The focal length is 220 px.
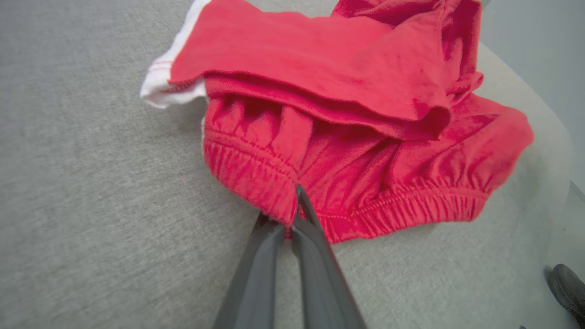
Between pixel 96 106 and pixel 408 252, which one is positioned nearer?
pixel 96 106

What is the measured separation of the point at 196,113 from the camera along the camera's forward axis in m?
0.13

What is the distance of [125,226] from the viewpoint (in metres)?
0.09

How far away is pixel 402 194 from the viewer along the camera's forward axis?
5.05 inches

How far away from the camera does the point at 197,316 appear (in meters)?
0.09

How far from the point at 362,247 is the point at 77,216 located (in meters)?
0.14

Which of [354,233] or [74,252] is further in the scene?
[354,233]

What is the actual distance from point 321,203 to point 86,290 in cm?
10.7

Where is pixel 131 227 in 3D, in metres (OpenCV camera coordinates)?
(-0.069, 0.023, 0.095)

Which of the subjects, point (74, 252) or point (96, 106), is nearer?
point (74, 252)

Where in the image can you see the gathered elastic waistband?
(274, 182)

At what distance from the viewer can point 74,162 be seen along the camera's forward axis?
9.9 cm

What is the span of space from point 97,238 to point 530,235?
0.31 meters

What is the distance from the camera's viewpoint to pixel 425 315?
12.5cm

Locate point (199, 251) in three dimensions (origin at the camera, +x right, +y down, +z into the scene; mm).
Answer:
(-41, 34, 99)

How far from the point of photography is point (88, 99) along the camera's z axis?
115 millimetres

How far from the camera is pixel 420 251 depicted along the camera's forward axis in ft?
0.46

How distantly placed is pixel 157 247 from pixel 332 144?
0.10 meters
